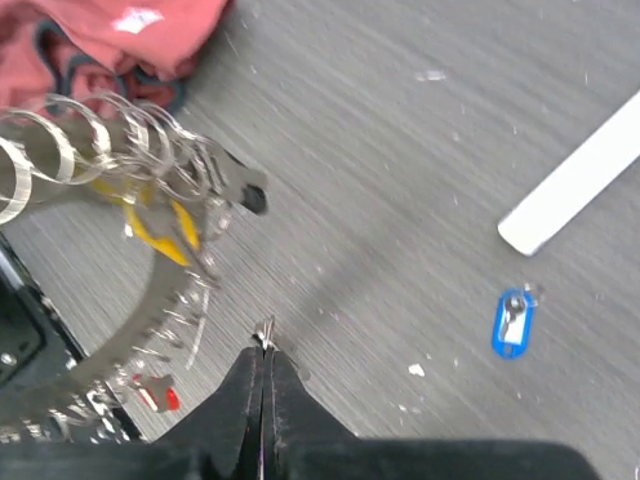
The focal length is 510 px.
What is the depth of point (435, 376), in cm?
35.3
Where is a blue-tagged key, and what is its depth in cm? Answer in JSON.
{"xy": [516, 305], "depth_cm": 34.8}
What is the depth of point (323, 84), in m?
0.441
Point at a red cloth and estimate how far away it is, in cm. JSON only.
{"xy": [155, 27], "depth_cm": 44.6}
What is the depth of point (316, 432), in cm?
8.4
